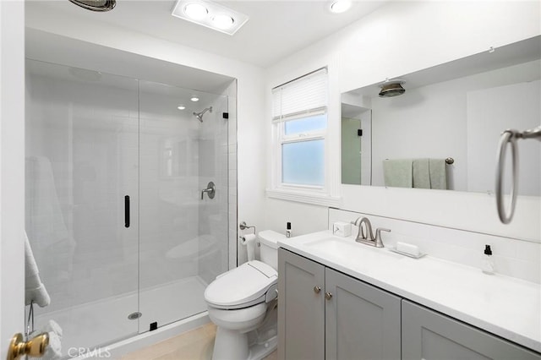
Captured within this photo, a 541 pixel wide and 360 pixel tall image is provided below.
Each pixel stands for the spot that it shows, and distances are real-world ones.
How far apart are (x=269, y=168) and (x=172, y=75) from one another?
1.25m

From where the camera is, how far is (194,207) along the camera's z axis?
2.63 meters

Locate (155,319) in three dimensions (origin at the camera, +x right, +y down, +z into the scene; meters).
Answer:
(-0.98, 1.18, 2.08)

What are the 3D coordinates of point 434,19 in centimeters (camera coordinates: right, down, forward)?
(86, -84, 129)

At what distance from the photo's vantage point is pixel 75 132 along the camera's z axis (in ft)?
6.88

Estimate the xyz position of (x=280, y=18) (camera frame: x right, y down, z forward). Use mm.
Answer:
(66, -1103, 1678)

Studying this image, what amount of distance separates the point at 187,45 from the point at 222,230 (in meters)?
1.72

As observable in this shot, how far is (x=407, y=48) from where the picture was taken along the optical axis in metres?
1.41

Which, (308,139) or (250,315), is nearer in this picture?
(250,315)

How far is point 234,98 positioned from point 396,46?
1412 mm

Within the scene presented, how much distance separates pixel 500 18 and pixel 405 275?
121 centimetres

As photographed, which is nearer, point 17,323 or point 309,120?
point 17,323

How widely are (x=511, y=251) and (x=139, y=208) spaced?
8.86 feet

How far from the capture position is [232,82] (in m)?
2.38

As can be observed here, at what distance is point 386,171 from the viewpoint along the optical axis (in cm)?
153

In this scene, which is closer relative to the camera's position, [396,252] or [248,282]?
[396,252]

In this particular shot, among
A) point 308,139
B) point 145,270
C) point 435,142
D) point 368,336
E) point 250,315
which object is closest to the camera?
point 368,336

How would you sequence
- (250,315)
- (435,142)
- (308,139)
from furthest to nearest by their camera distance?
(308,139), (250,315), (435,142)

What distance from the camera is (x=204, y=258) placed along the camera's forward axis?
103 inches

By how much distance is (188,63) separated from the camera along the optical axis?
6.80 ft

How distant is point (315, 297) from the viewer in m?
1.30

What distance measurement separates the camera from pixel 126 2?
153 cm

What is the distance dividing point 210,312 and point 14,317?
1.30 metres
